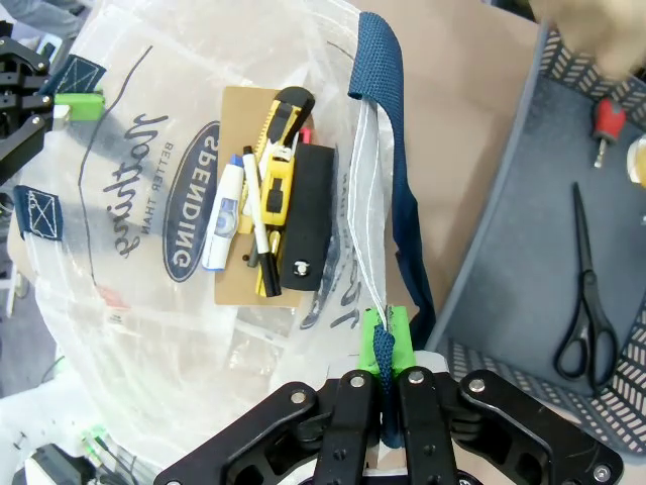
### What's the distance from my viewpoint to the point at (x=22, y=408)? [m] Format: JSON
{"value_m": 0.485}

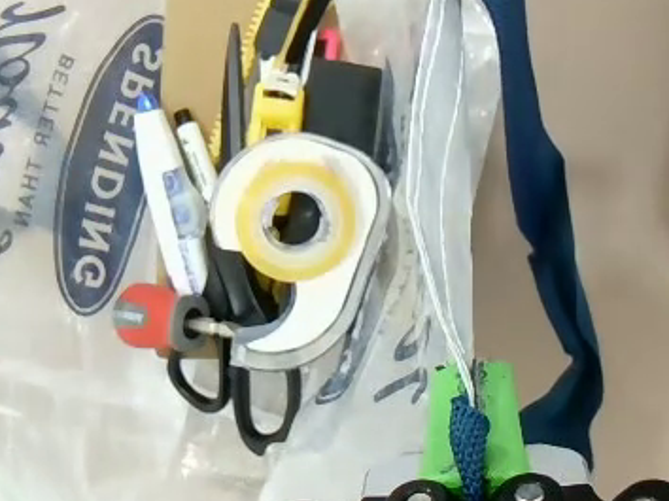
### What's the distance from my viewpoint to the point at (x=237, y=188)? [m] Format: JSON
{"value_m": 0.210}

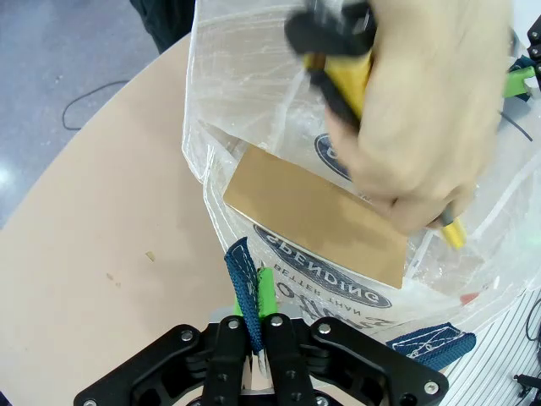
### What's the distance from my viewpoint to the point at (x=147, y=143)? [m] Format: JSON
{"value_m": 0.347}

